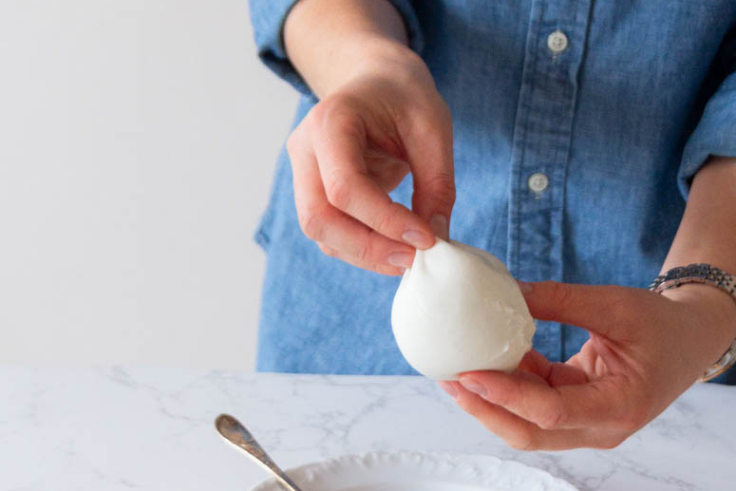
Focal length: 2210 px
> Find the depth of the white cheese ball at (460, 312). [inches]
48.2in
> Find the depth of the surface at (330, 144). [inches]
47.9in
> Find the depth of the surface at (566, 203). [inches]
62.7in
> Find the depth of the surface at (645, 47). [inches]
61.3in
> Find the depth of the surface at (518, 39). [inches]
62.0in
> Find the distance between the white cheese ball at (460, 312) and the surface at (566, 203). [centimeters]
38.3cm
